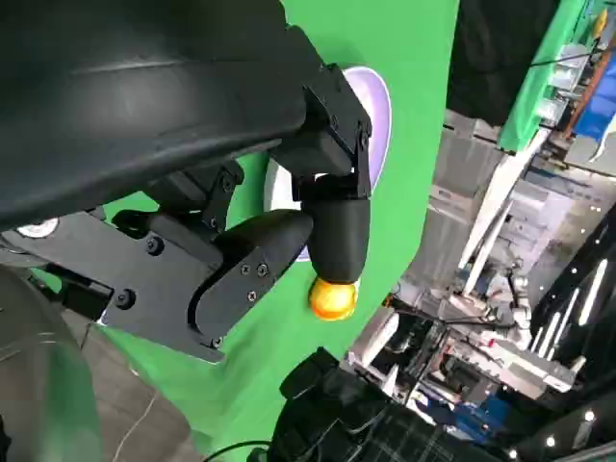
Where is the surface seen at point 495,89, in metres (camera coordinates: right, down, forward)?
(0.495, -0.392, 1.024)

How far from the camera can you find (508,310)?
278.9 cm

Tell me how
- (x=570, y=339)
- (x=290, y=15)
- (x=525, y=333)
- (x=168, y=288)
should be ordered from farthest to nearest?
(x=570, y=339), (x=525, y=333), (x=290, y=15), (x=168, y=288)

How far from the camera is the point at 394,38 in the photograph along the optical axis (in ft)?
1.302

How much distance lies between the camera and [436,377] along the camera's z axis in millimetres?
3555

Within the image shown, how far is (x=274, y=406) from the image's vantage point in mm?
572

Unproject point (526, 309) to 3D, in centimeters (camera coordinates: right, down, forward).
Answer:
(146.2, 53.2, 258.6)

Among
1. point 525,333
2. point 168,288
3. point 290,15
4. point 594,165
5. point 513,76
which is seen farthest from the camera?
point 525,333

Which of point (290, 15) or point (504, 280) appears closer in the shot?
point (290, 15)

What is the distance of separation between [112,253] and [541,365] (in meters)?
3.244

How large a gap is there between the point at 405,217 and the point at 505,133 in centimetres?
59.5

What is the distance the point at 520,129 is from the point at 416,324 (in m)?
2.667

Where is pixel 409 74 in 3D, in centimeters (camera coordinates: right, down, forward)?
(11.9, -19.6, 46.7)

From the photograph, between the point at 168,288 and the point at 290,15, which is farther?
the point at 290,15

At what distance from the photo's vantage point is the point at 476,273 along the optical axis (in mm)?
3023

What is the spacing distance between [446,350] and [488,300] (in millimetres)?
697

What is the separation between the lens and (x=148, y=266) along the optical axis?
0.085 metres

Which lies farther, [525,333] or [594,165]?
[525,333]

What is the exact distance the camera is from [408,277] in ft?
9.532

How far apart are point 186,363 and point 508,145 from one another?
1.098m

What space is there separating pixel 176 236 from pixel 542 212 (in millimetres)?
5405

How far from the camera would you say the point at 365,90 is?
1.188 ft

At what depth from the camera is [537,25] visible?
2.827 feet
